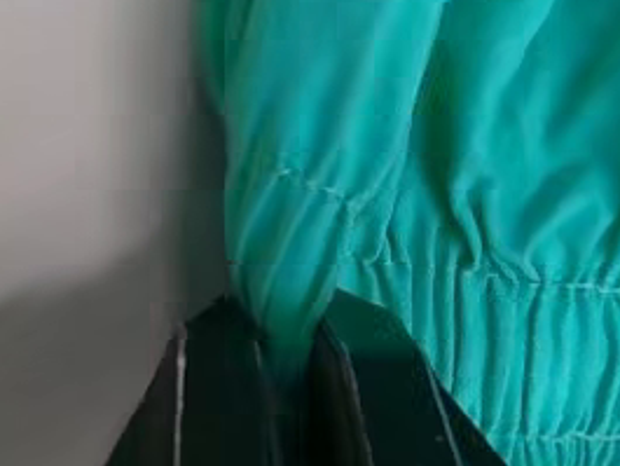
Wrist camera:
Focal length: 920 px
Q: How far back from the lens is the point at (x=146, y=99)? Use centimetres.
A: Close to 9.4 centimetres.
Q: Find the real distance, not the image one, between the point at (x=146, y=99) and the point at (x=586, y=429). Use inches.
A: Looks like 2.5 inches.
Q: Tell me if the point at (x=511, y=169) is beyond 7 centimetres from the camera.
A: yep
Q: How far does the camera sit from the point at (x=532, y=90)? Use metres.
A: I'd estimate 0.110 metres.
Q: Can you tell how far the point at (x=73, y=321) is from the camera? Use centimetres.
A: It's roughly 9.2 centimetres from the lens.
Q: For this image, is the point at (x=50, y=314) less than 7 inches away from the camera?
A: yep
